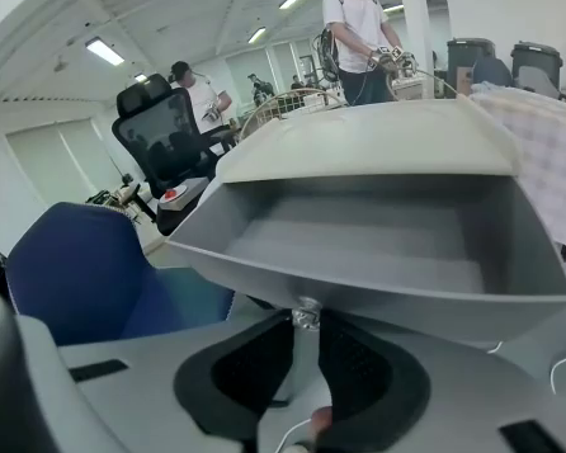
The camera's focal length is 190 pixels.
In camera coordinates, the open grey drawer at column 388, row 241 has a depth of 12.7cm.
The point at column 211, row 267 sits 13.7cm from the camera.
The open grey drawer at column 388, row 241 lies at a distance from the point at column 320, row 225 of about 5.6cm.
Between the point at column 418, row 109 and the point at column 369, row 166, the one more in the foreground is the point at column 369, row 166.
